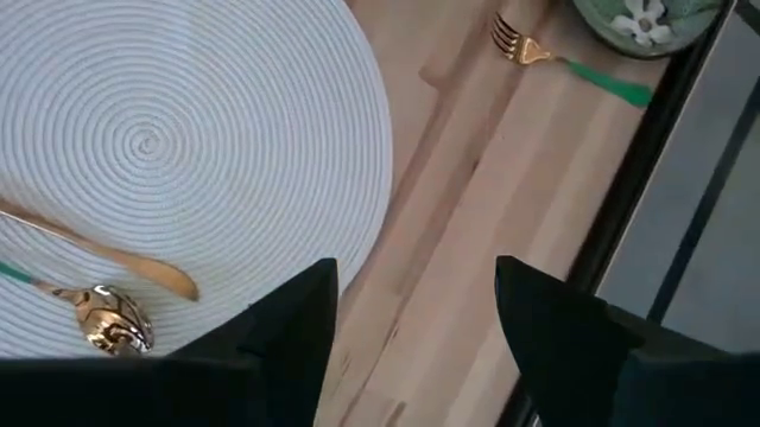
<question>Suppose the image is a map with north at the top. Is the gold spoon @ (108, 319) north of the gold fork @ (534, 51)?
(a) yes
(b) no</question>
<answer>(b) no</answer>
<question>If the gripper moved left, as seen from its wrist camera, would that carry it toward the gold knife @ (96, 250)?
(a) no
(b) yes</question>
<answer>(b) yes</answer>
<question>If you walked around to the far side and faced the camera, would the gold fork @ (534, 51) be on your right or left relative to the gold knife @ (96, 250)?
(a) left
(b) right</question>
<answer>(a) left</answer>
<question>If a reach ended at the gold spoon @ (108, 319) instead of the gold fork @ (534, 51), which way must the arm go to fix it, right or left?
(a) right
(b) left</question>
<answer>(a) right</answer>
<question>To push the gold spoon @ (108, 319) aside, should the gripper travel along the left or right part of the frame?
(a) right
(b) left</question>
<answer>(b) left</answer>
